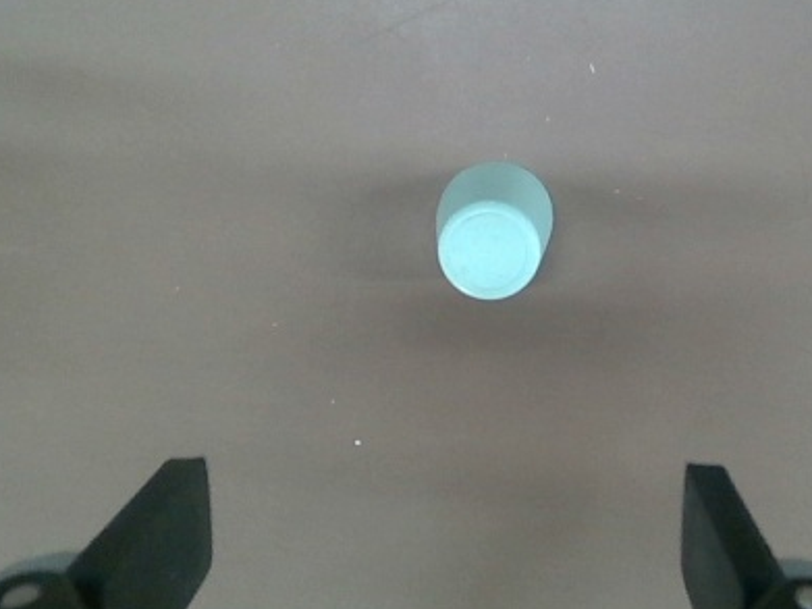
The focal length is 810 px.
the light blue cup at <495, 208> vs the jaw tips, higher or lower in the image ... higher
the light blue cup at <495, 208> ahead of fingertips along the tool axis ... 27.6cm
